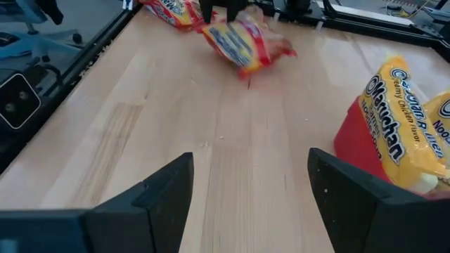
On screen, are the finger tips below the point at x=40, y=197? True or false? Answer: false
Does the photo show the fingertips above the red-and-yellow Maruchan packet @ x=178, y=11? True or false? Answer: false
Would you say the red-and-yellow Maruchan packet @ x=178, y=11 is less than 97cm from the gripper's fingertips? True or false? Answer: true
